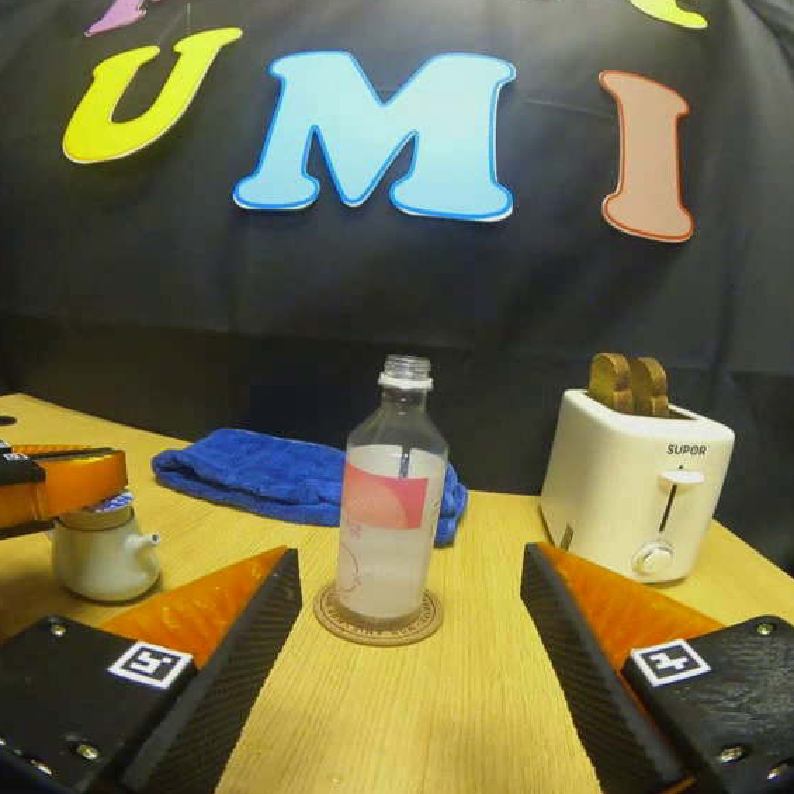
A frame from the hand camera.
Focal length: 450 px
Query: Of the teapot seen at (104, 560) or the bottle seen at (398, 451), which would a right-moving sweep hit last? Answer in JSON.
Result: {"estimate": "the bottle"}
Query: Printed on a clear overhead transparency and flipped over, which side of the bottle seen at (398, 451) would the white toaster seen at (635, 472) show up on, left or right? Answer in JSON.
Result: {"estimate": "left"}
